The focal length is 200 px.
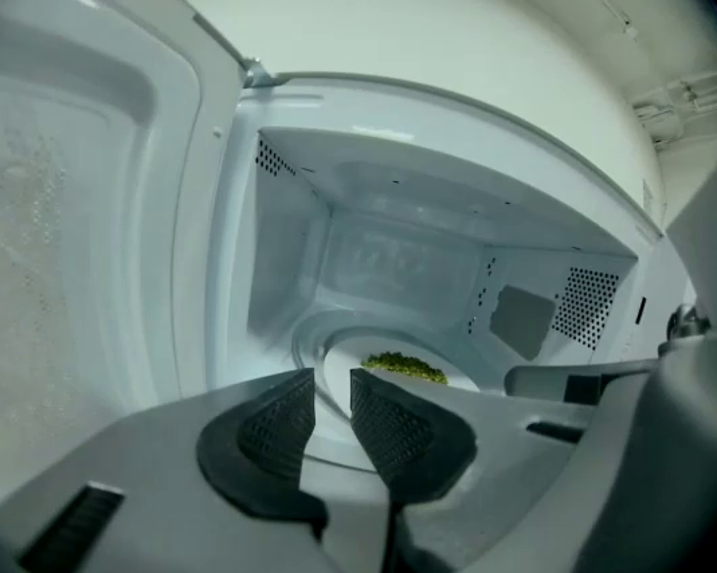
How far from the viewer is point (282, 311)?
24.6 cm

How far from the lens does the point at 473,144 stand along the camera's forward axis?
3.09 inches

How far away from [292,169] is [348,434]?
0.197 meters

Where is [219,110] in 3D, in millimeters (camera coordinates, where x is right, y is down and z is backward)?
(-59, -78, -59)

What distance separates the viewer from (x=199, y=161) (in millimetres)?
62

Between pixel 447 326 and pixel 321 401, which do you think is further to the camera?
pixel 447 326

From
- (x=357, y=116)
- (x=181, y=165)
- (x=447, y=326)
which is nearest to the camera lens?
(x=181, y=165)

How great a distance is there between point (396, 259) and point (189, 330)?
32.0 centimetres

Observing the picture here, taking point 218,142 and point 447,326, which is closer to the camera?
point 218,142

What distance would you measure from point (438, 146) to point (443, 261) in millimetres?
292

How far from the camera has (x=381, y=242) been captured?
34.9 cm

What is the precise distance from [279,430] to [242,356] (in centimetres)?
8.0

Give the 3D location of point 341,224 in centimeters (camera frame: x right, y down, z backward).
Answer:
(-2.8, -10.8, -34.3)

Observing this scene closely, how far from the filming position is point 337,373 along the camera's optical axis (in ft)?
0.547

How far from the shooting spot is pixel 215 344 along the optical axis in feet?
0.350

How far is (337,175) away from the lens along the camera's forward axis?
160 mm

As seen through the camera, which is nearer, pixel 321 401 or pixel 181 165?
pixel 181 165

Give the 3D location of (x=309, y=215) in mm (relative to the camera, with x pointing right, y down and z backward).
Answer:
(-62, -93, -248)

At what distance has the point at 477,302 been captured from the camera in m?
0.332

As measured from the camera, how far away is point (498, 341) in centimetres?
25.3

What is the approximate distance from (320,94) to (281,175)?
6.2cm

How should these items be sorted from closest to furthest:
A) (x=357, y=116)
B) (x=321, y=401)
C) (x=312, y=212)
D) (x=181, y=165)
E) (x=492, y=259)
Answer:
(x=181, y=165), (x=357, y=116), (x=321, y=401), (x=312, y=212), (x=492, y=259)

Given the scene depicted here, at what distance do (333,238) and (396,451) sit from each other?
1.053ft
